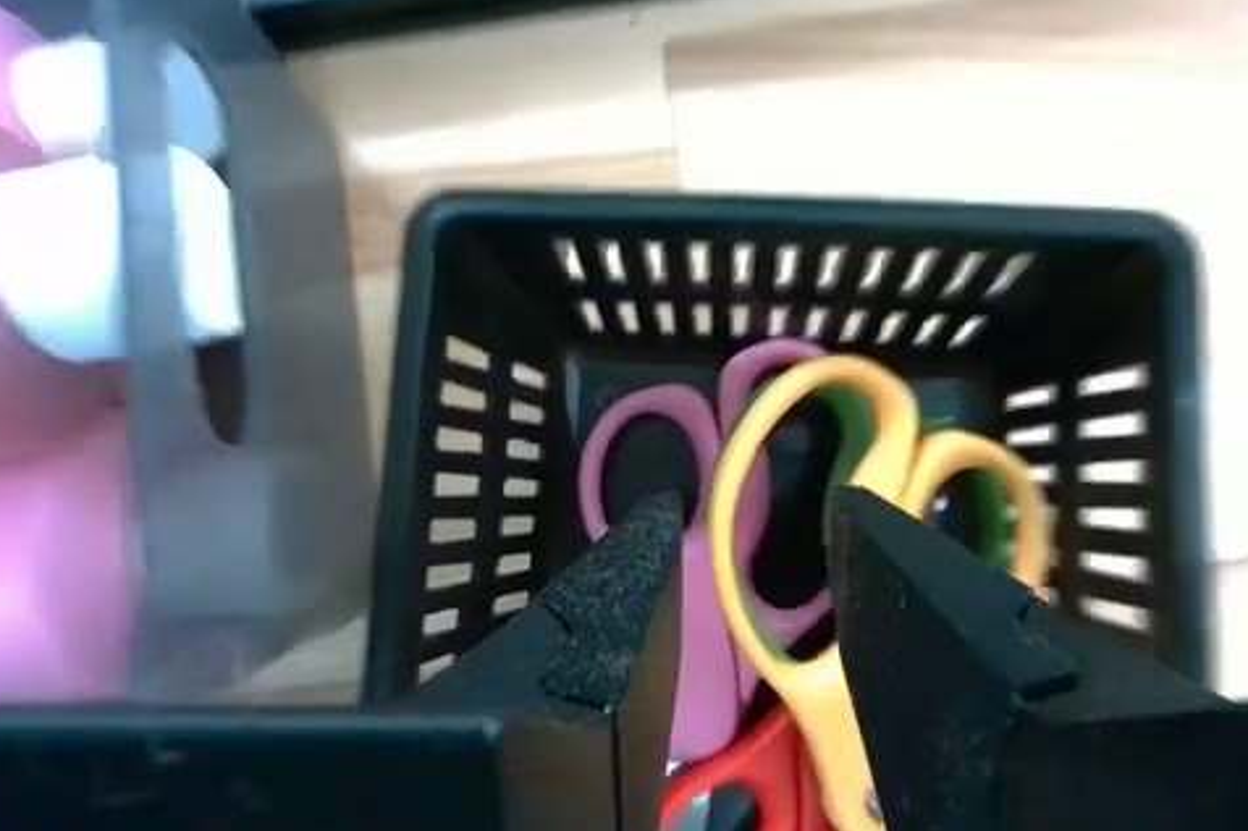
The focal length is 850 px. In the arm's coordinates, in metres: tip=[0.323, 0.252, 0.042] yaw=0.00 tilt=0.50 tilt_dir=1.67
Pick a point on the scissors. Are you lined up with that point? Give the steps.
Scissors: at (900, 462)
Going straight down, the gripper lands at: (752, 519)
Offset right in the picture ≈ 0.023 m
Offset up in the picture ≈ 0.009 m
Picture right, in the arm's axes = (cos(yaw), sin(yaw)) = (cos(0.00), sin(0.00)) = (1.000, 0.000)
Picture up, in the arm's axes = (-sin(yaw), cos(yaw)) = (0.000, 1.000)
Move = offset right · picture right + offset up · picture up = 0.023 · (1.000, 0.000) + 0.009 · (0.000, 1.000) = (0.023, 0.009) m
Goal = tip + move = (0.323, 0.252) + (0.023, 0.009) = (0.346, 0.261) m
Distance to move = √(0.023² + 0.009²) = 0.025 m
Lined up (within 0.02 m)? 0.025 ≥ 0.02, so no
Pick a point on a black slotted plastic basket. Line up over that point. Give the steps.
Black slotted plastic basket: at (585, 297)
Going straight down, the gripper lands at: (752, 519)
Offset right in the picture ≈ -0.028 m
Offset up in the picture ≈ 0.038 m
Picture right, in the arm's axes = (cos(yaw), sin(yaw)) = (cos(0.00), sin(0.00)) = (1.000, 0.000)
Picture up, in the arm's axes = (-sin(yaw), cos(yaw)) = (0.000, 1.000)
Move = offset right · picture right + offset up · picture up = -0.028 · (1.000, 0.000) + 0.038 · (0.000, 1.000) = (-0.028, 0.038) m
Goal = tip + move = (0.323, 0.252) + (-0.028, 0.038) = (0.295, 0.290) m
Distance to move = √((-0.028)² + 0.038²) = 0.047 m
Already lined up (within 0.02 m)? 0.047 ≥ 0.02, so no
